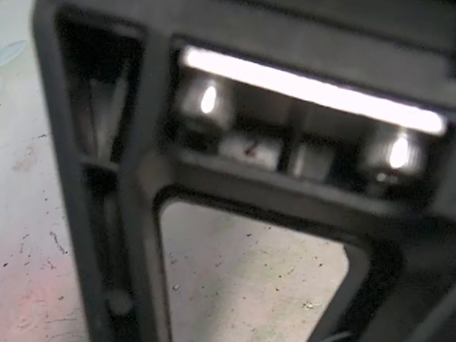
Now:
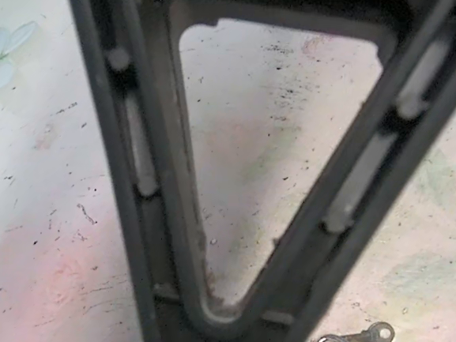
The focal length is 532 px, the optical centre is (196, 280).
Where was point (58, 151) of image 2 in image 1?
[36, 175]
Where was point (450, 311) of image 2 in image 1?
out of view
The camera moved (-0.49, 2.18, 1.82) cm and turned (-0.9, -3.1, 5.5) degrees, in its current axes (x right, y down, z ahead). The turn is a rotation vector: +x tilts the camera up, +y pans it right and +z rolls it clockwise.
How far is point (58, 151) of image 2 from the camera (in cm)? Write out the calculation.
Same point in image 1: (36, 175)
Lens distortion: small, but non-square pixels can throw off triangulation
Depth by eye ≈ 44.6 cm
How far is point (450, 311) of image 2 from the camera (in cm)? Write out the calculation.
Same point in image 1: out of view, so can't triangulate
Depth by eye ≈ 26.0 cm
